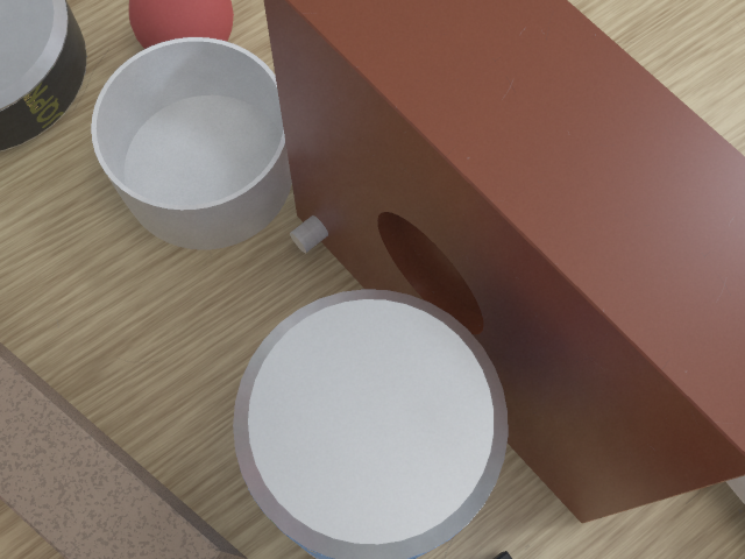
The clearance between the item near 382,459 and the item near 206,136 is 0.072 m.
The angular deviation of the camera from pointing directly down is 20 degrees.
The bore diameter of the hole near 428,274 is 0.048 m.
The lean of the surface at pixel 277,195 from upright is 2 degrees.
